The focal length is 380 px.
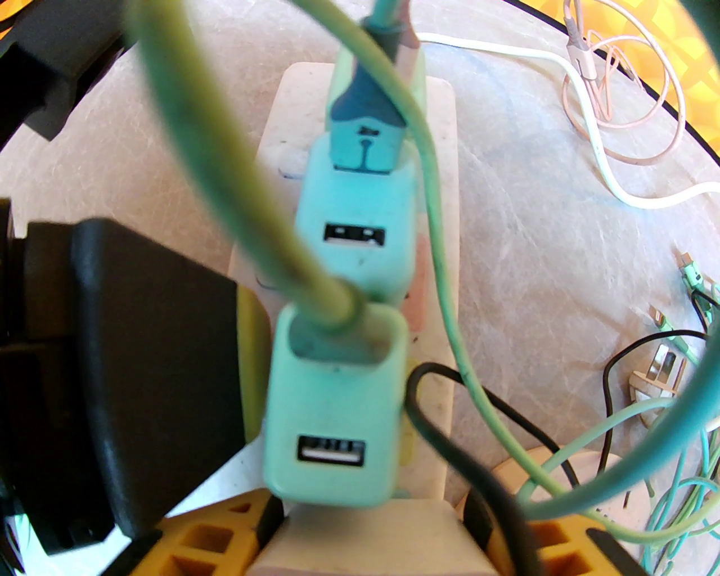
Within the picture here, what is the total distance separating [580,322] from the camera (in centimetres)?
15.7

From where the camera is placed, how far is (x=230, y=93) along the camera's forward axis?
173mm

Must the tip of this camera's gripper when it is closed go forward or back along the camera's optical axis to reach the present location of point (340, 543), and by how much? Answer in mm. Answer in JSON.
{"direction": "back", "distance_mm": 26}

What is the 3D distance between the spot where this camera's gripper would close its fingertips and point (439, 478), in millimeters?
36

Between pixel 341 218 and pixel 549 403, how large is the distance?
0.125 meters

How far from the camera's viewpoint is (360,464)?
0.231 ft

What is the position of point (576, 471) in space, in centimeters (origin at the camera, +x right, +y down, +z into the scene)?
(10.0, 7.6, 14.0)

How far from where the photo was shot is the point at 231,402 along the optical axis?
0.241 ft

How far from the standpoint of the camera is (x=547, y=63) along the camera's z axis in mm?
205

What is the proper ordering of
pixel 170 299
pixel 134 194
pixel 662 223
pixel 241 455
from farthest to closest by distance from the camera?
pixel 662 223, pixel 134 194, pixel 241 455, pixel 170 299

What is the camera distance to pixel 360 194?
8.2 cm

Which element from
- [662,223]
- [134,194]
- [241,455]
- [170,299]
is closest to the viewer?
[170,299]

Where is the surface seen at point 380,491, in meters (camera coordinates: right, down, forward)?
(0.004, 0.037, 0.070)

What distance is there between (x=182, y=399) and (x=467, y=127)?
7.27 inches

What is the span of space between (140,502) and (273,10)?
285mm

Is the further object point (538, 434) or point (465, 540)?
point (538, 434)

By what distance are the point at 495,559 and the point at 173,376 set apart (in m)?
0.076

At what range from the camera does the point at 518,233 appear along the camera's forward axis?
0.541 feet

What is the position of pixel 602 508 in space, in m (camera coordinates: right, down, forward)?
(0.122, 0.101, 0.136)

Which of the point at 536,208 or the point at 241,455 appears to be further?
the point at 536,208

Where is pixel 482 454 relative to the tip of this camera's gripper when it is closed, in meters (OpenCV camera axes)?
(0.048, 0.012, 0.050)

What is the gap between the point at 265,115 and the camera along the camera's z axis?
0.170 m

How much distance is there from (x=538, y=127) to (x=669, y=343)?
0.148 meters

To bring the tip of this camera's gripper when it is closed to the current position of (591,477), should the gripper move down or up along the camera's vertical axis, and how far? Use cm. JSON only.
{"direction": "down", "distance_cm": 3.3}

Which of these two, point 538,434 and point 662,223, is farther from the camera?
point 662,223

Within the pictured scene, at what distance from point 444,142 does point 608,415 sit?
147 mm

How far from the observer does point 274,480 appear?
68 mm
